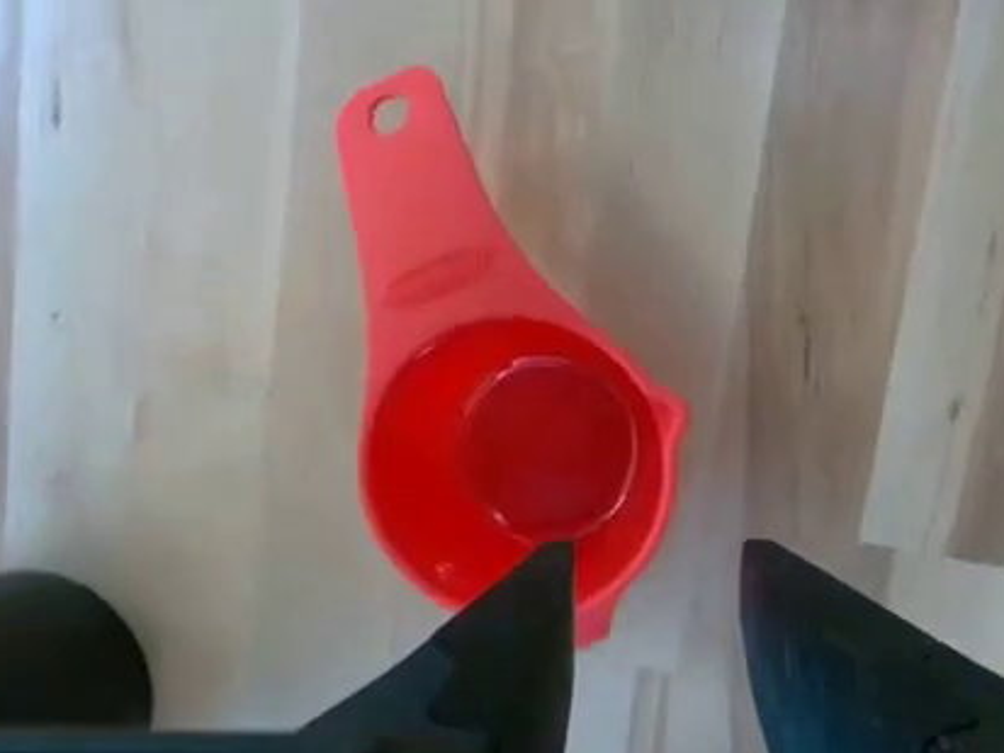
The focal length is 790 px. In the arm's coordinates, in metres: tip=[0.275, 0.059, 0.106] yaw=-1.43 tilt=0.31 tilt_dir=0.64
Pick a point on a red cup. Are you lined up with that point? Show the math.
Red cup: pixel (514, 460)
Where the gripper would land: (695, 474)
Offset right in the picture: about -0.052 m
Offset up in the picture: about 0.004 m
Picture right, in the arm's axes = (cos(yaw), sin(yaw)) = (cos(-1.43), sin(-1.43)) = (0.140, -0.990)
Picture up, in the arm's axes = (-sin(yaw), cos(yaw)) = (0.990, 0.140)
Move = offset right * picture right + offset up * picture up = -0.052 * (0.140, -0.990) + 0.004 * (0.990, 0.140) = (-0.003, 0.052) m
Goal = tip + move = (0.275, 0.059) + (-0.003, 0.052) = (0.272, 0.111) m
Length of the move = sqrt((-0.003)^2 + 0.052^2) = 0.052 m
Lined up (within 0.02 m)? 0.052 >= 0.02, so no
